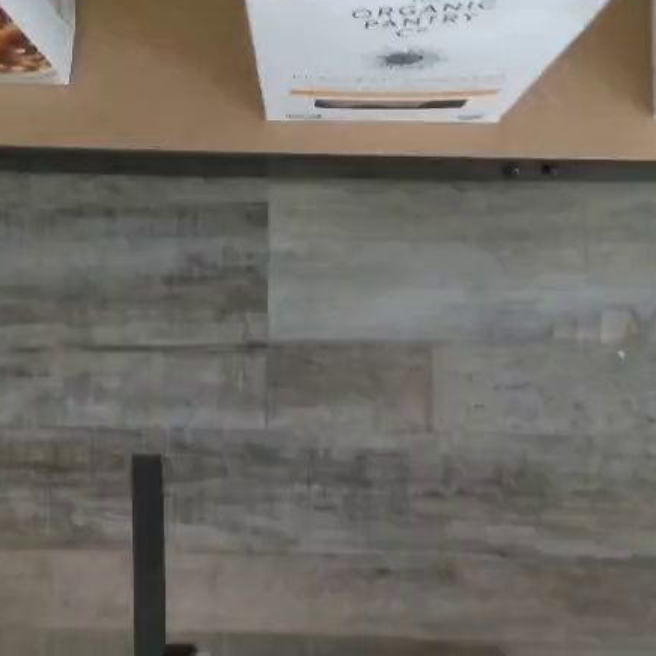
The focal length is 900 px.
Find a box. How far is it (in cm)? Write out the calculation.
Pixel: (414, 27)
Edge pixels: (252, 27), (584, 27)
Span in the image = 584 - 252 = 332 px
True span ≈ 11.9 cm
Distance = focal length * true span / span in the image = 900 * 11.9 / 332 = 32.3 cm
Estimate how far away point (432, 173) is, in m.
0.54
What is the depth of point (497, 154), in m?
0.47
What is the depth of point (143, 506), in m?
0.54
